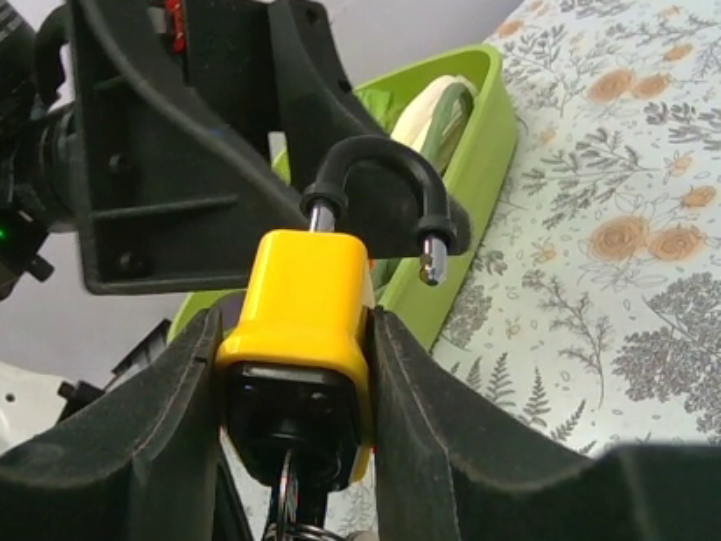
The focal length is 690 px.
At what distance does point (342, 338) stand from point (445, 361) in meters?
0.39

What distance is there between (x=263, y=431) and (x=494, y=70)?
0.50 metres

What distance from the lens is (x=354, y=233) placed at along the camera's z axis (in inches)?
9.09

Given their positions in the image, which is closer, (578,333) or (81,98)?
(81,98)

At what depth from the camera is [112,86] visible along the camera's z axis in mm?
196

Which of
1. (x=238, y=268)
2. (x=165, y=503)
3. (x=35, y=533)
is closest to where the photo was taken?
(x=35, y=533)

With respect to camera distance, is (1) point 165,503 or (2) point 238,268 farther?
(2) point 238,268

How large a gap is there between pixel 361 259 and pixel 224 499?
0.47 m

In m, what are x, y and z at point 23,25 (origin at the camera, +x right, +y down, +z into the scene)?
(-0.135, -0.098, 0.260)

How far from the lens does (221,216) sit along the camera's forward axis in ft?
0.61

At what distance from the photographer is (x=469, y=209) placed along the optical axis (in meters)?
0.54

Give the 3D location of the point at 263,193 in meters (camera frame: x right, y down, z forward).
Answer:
(-0.025, -0.020, 0.174)

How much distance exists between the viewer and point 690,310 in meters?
0.41

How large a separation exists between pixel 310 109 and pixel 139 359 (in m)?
0.66

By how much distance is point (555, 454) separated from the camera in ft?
0.25

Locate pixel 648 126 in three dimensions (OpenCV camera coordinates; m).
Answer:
(0.218, -0.110, 0.534)

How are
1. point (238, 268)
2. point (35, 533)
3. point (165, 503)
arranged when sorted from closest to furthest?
point (35, 533) < point (165, 503) < point (238, 268)

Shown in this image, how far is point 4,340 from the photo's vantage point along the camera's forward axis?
768 millimetres

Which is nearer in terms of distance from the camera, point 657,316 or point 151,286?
point 151,286

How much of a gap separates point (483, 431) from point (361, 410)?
0.04 meters

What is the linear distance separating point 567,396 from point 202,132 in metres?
0.32

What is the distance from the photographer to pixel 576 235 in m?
0.51

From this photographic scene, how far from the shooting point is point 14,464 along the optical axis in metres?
0.07
